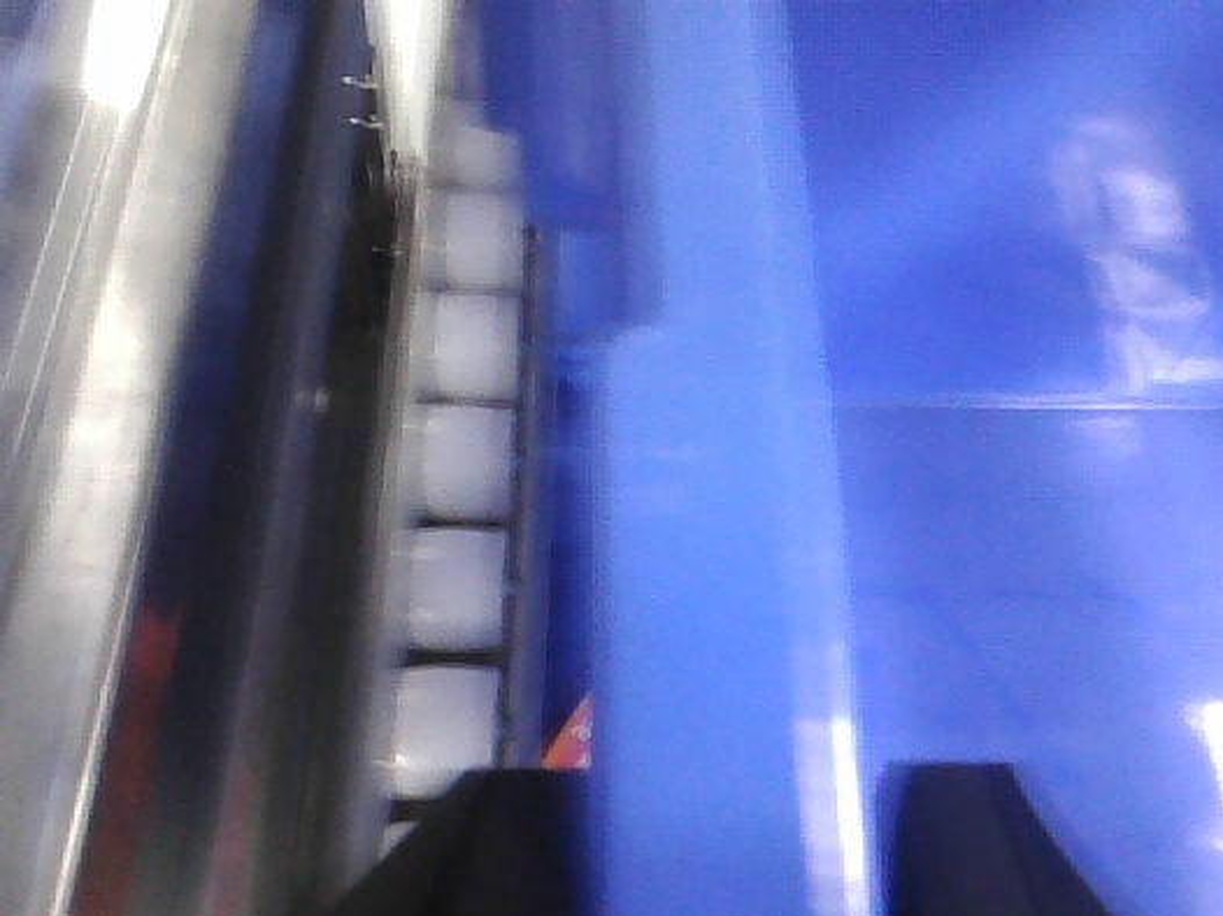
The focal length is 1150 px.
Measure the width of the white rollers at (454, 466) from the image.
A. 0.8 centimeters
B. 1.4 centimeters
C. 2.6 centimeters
C.
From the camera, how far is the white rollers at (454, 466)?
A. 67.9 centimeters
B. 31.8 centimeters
B.
